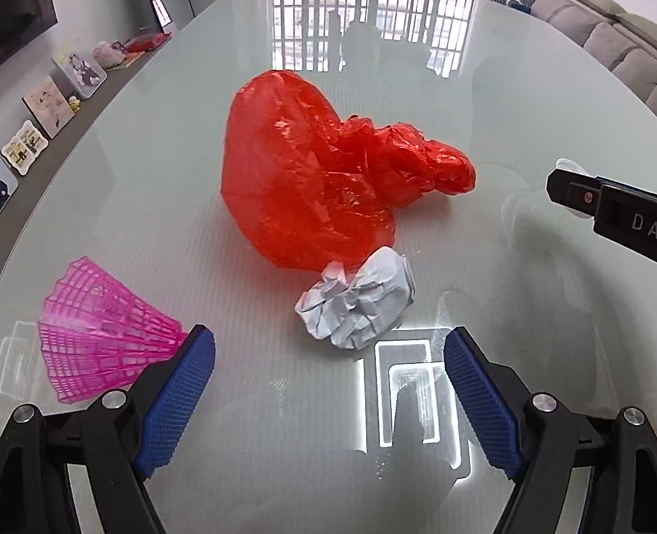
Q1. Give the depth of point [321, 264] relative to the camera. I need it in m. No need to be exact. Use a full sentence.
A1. Point [321, 264] appears at a camera distance of 0.15 metres.

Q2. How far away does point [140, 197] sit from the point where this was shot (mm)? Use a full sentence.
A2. Point [140, 197] lies at roughly 209 millimetres from the camera.

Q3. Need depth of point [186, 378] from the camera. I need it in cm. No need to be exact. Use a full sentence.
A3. The camera sees point [186, 378] at a depth of 9 centimetres.

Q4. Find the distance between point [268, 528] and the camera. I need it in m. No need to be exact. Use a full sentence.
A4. Point [268, 528] has a depth from the camera of 0.11 metres.

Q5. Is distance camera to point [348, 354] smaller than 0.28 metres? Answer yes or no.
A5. Yes

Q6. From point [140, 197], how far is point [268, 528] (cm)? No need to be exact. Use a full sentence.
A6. The segment joining point [140, 197] and point [268, 528] has a length of 21 centimetres.

